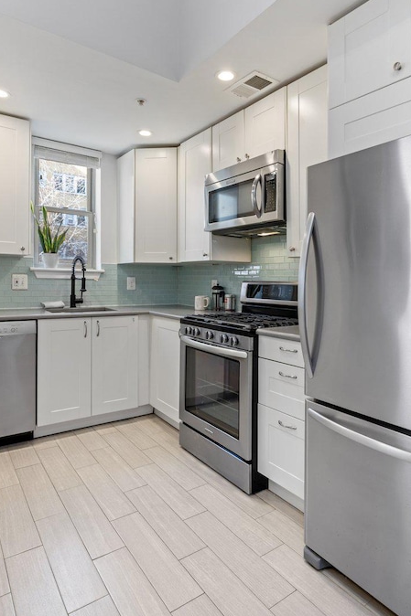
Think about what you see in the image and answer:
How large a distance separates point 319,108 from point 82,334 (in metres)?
2.32

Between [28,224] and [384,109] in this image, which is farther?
[28,224]

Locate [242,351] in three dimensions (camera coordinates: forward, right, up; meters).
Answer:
(2.31, 0.21, -0.23)

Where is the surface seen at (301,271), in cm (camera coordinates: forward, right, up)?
(166, 40, 16)

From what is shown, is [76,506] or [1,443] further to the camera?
[1,443]

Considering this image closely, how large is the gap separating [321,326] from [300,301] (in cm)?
13

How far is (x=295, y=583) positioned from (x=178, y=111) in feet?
9.52

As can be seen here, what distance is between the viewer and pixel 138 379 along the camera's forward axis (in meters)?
3.53

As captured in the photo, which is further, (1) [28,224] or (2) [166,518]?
(1) [28,224]

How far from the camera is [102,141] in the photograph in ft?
11.8

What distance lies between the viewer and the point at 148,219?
3.67 m

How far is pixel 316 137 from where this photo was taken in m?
2.22

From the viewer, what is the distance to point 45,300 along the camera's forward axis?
3641 millimetres

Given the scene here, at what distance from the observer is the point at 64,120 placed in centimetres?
316

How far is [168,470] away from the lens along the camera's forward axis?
2642mm

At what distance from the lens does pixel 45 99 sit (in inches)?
110

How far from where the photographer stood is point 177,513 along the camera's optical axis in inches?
86.3

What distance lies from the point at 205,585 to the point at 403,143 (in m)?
1.81

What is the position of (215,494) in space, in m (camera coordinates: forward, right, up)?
(2.36, 0.06, -1.02)

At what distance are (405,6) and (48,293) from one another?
3.26 metres

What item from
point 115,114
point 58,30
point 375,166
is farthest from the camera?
point 115,114

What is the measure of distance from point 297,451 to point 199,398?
2.87 ft

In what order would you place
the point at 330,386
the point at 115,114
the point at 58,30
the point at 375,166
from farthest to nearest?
the point at 115,114, the point at 58,30, the point at 330,386, the point at 375,166
